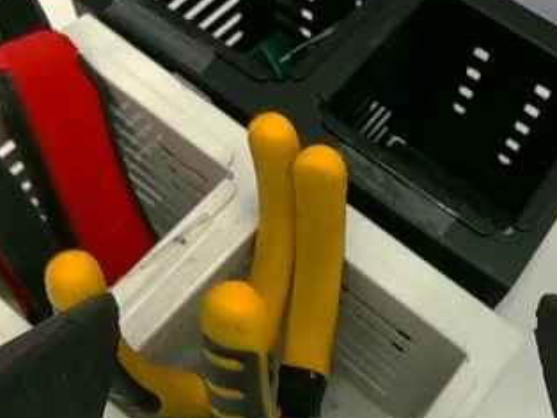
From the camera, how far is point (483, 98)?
291mm

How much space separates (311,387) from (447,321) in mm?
45

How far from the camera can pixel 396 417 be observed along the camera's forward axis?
0.294m

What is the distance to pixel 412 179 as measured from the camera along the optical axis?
0.734ft

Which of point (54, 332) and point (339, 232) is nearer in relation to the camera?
point (54, 332)

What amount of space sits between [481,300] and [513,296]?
0.136 m

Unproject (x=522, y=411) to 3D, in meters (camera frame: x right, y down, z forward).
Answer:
(0.113, 0.094, 0.314)

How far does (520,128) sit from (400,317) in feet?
0.399

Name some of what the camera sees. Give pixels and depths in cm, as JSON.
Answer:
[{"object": "white bin", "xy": [378, 355], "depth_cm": 25.2}]

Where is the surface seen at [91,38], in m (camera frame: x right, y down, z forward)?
(-0.065, -0.060, 0.248)

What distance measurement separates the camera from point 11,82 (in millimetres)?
221

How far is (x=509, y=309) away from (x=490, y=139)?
0.089 meters

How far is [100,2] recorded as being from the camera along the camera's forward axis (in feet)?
0.838

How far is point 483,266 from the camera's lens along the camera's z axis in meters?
0.210

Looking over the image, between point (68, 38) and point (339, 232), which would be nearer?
point (339, 232)

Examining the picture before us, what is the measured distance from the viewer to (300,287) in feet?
0.676

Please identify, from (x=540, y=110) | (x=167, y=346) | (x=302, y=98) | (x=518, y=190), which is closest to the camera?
(x=167, y=346)

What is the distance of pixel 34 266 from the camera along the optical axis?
22.5cm
